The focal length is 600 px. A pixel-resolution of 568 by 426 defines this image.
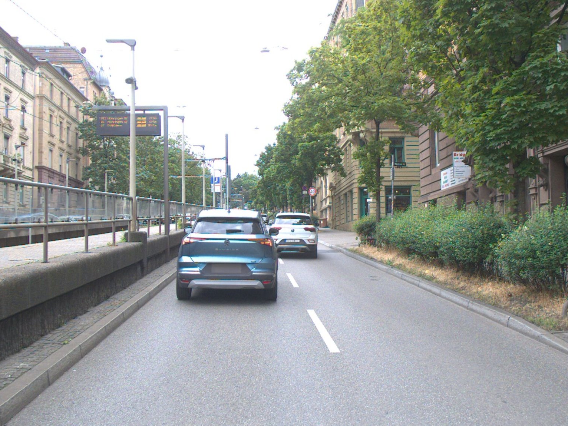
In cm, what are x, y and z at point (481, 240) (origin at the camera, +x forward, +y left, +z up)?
(1100, -365, -49)

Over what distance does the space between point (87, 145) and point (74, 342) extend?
76780mm

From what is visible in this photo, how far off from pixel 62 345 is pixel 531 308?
6.41 metres

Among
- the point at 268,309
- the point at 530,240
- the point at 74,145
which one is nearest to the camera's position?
the point at 530,240

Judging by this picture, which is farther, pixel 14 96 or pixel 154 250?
pixel 14 96

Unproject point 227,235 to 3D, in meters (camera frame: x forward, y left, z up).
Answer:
(9.53, 0.90, -0.34)

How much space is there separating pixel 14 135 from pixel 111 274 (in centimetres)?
4968

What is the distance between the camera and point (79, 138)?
70033 mm

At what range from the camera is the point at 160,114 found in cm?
1626

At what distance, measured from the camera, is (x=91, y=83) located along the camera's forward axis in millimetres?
79527

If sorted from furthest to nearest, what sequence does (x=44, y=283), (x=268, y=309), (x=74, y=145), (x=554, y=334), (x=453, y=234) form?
(x=74, y=145) → (x=453, y=234) → (x=268, y=309) → (x=554, y=334) → (x=44, y=283)

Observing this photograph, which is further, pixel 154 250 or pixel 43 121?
pixel 43 121

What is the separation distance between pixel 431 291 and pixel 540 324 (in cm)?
434

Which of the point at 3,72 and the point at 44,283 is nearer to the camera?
the point at 44,283

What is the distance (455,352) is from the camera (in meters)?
7.02

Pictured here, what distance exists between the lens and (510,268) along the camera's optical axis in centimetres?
934

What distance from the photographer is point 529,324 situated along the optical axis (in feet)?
26.4

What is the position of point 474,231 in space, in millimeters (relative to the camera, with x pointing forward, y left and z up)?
(11193, -3591, -333)

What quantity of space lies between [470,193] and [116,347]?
15.9 metres

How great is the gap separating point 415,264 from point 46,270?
10.8 metres

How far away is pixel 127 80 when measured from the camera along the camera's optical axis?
41.1ft

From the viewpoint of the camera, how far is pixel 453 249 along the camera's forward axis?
39.9 feet

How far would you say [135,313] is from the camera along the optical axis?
9022 mm
